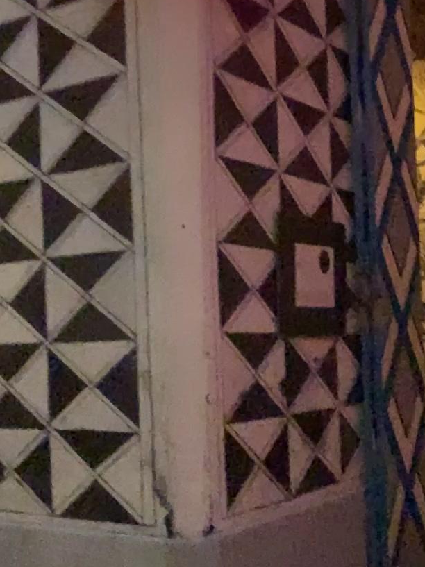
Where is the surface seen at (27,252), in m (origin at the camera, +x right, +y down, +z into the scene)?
(-0.60, -0.10, 3.61)

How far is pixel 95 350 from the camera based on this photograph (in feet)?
11.1

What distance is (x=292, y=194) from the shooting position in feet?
12.0

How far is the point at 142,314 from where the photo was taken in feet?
10.6

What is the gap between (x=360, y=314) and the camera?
4.06m

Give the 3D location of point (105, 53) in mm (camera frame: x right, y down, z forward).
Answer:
(-332, -713, 3417)

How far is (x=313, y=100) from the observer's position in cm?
381

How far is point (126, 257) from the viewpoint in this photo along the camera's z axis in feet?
10.7

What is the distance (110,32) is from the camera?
3.42 m

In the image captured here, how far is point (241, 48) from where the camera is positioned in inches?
136

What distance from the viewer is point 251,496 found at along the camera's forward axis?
3406mm
